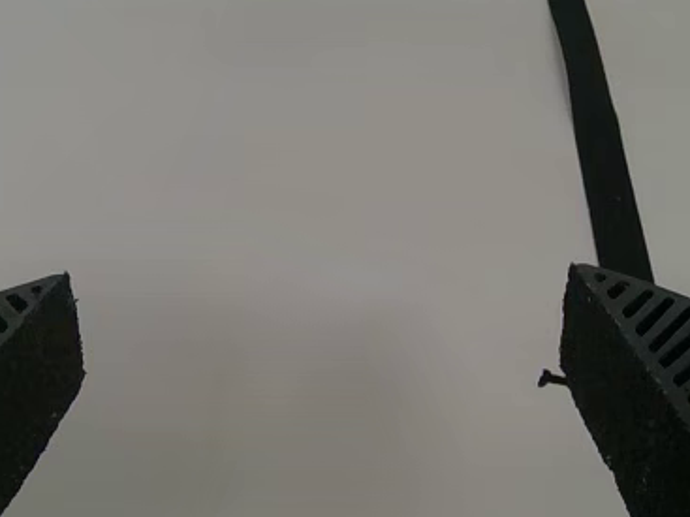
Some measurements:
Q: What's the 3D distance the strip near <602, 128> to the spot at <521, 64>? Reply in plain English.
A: As the crow flies, the strip near <602, 128> to the spot at <521, 64> is 0.068m.
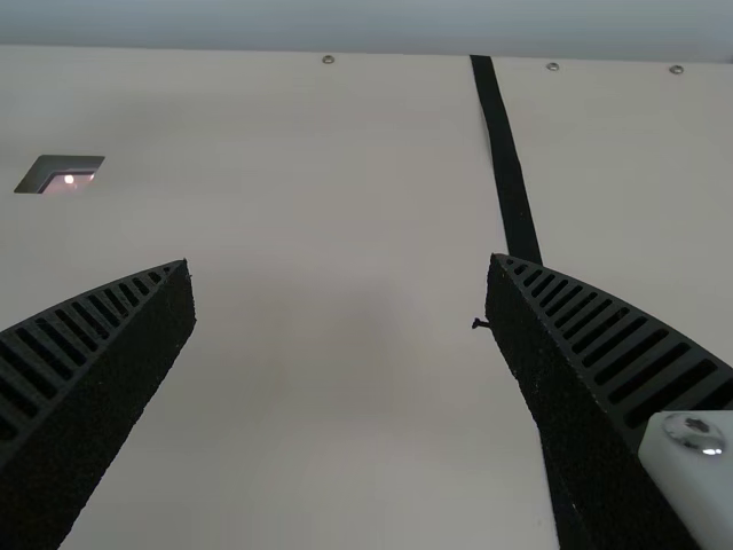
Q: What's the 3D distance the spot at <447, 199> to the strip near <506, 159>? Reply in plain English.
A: As the crow flies, the spot at <447, 199> to the strip near <506, 159> is 0.080m.
